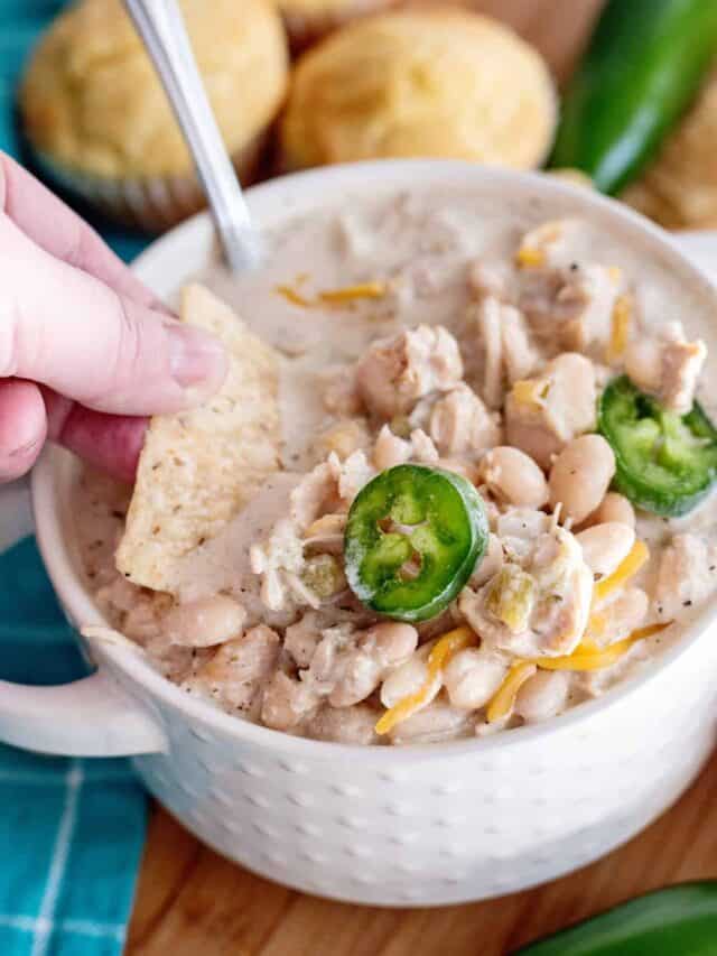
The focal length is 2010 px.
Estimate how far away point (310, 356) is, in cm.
40.0
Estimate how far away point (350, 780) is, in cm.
34.2
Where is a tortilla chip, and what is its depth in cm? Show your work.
Position in the image: (203, 453)
Opposite edges: (151, 587), (250, 332)
Span in pixels = sqrt((250 - 151)^2 + (587 - 332)^2) = 274 px
Real span: about 5.0 cm
Depth = focal length * real span / span in pixels = 2010 * 5.0 / 274 = 36.7 cm
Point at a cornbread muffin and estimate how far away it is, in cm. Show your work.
Position in the image: (420, 93)
Opposite edges: (290, 98), (552, 89)
Span in pixels = sqrt((552 - 290)^2 + (98 - 89)^2) = 262 px
Real span: about 6.7 cm
Depth = focal length * real span / span in pixels = 2010 * 6.7 / 262 = 51.4 cm
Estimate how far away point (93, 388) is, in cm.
34.6
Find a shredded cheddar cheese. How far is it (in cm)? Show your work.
Position in the image: (569, 661)
Opposite edges: (489, 704), (670, 621)
Span in pixels = sqrt((670 - 489)^2 + (704 - 621)^2) = 199 px
Real span: about 3.4 cm
Depth = focal length * real span / span in pixels = 2010 * 3.4 / 199 = 34.3 cm
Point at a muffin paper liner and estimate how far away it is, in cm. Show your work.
Position in the image: (147, 192)
Opposite edges: (48, 178), (254, 176)
Span in pixels = sqrt((254 - 48)^2 + (178 - 176)^2) = 206 px
Real span: about 5.4 cm
Depth = focal length * real span / span in pixels = 2010 * 5.4 / 206 = 52.7 cm
